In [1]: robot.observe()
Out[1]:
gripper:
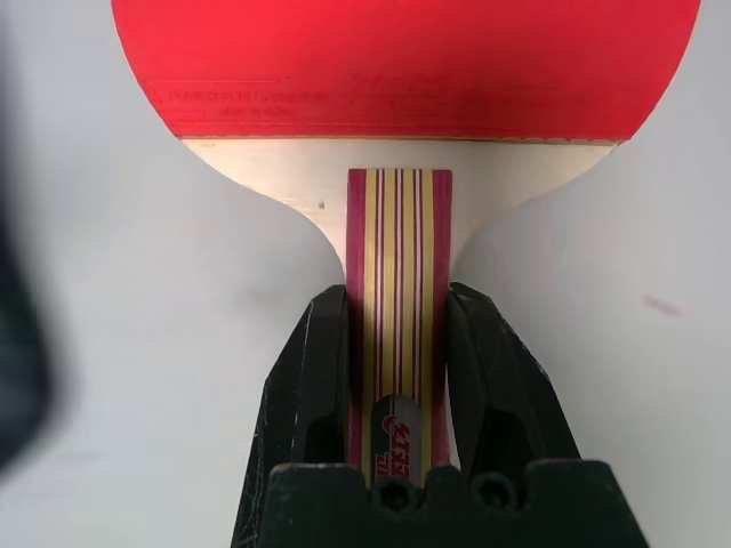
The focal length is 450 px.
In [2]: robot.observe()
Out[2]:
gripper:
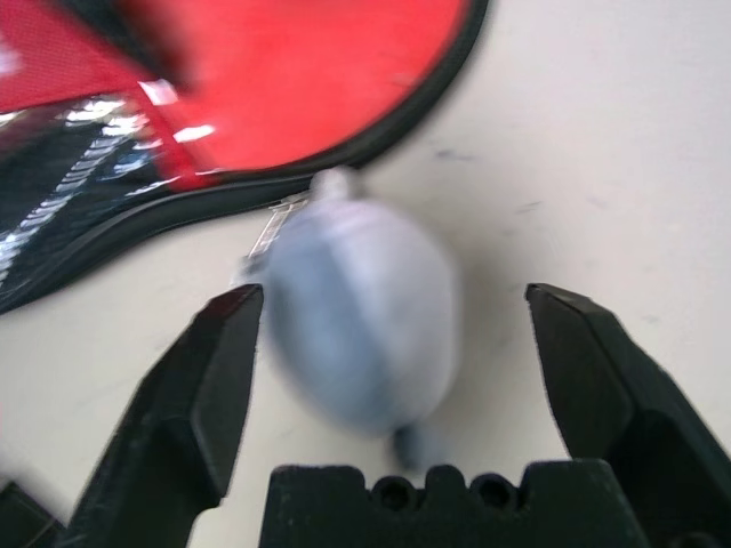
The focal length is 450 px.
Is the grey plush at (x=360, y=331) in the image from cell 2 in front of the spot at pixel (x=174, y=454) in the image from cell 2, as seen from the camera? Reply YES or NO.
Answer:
NO
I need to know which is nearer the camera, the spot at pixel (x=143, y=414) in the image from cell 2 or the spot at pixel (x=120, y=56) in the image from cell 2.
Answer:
the spot at pixel (x=143, y=414) in the image from cell 2
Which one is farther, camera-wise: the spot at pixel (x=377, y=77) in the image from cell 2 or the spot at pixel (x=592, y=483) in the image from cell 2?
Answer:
the spot at pixel (x=377, y=77) in the image from cell 2
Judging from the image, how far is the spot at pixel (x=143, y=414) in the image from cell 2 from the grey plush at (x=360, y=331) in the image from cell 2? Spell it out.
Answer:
seventy-four millimetres
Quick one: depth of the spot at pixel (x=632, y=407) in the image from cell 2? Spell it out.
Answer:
seventy-six millimetres
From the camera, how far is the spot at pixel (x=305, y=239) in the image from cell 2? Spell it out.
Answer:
one hundred thirty-six millimetres
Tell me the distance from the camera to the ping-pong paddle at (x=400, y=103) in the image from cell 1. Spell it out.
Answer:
one hundred thirteen millimetres
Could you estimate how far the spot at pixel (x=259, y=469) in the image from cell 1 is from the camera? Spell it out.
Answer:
seventy millimetres
